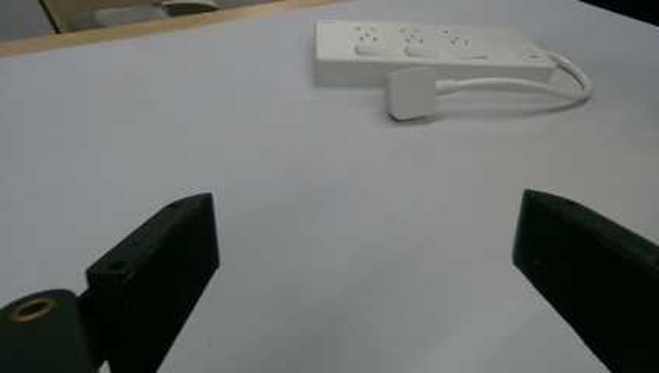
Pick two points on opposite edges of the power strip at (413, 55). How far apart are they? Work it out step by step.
Actual span: about 21.0 cm
Opposite edges: (316, 52), (551, 60)
Apparent span = sqrt((551 - 316)^2 + (60 - 52)^2) = 235 px
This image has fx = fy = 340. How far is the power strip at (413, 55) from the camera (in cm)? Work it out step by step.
Distance from the camera = focal length * actual span / apparent span = 340 * 21.0 / 235 = 30.4 cm
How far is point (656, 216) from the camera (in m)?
0.210
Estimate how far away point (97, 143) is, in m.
0.231
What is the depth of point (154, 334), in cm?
6.7
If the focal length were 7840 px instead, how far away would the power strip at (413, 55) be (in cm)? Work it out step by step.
Distance from the camera = focal length * actual span / apparent span = 7840 * 21.0 / 235 = 700.6 cm
